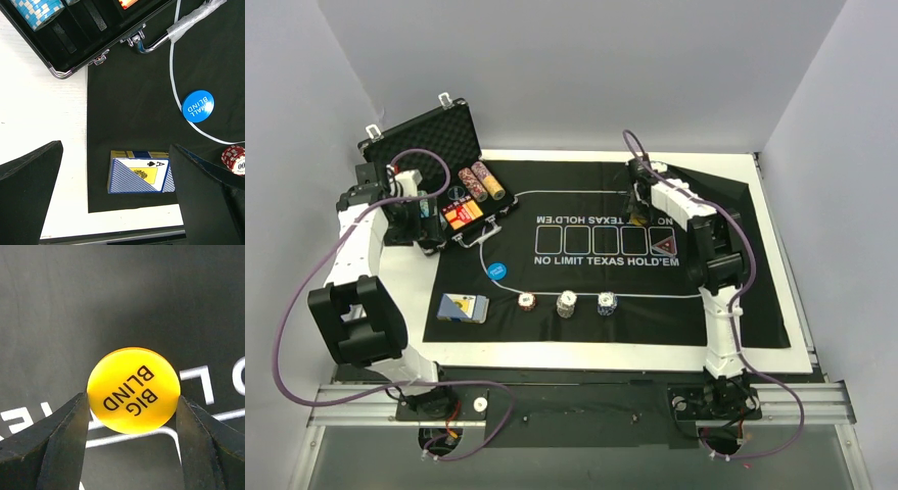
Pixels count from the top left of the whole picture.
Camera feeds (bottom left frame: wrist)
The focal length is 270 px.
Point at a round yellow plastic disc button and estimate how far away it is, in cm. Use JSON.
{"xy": [134, 390], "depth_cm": 14.1}
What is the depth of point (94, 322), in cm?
13.8
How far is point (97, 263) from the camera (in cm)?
12.8
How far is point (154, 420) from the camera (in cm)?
14.7
